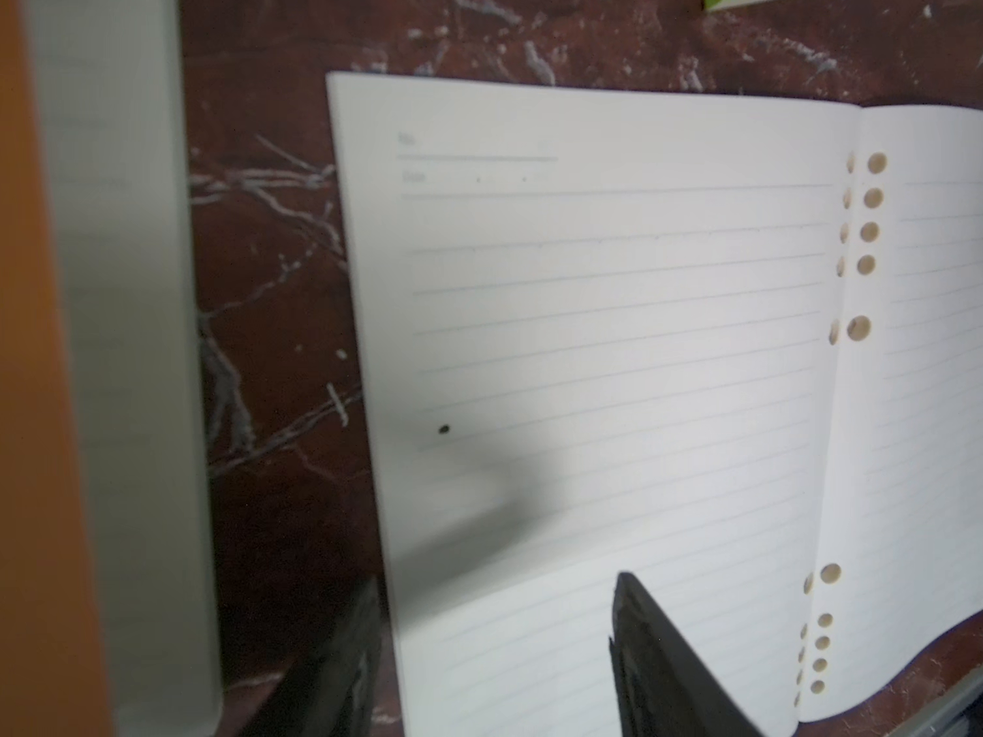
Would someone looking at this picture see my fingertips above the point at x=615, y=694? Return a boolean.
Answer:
True
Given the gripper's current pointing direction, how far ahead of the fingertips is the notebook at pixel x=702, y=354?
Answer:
4.7 centimetres
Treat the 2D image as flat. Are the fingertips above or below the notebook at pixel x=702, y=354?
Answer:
Below
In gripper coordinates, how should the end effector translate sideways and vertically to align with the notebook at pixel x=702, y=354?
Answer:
Right by 5.9 centimetres; up by 2.9 centimetres
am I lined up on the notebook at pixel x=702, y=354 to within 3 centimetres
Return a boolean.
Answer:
False
